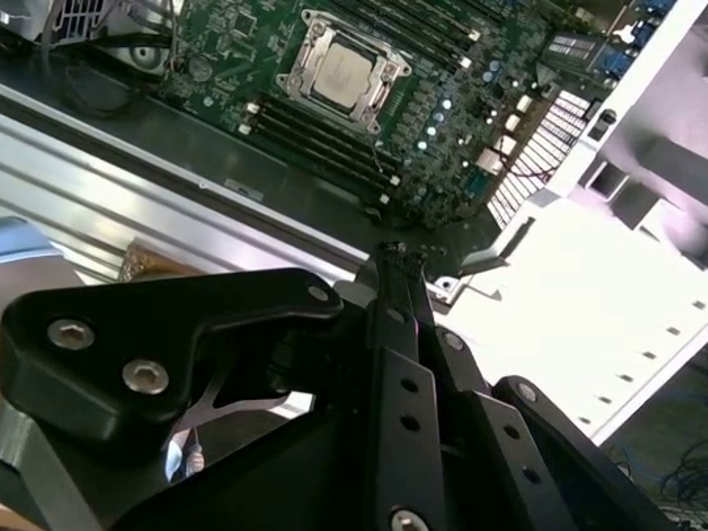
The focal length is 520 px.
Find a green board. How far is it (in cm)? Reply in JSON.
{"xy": [416, 173], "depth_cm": 49.2}
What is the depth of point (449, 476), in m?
0.088
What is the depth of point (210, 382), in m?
0.098
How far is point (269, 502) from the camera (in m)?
0.069
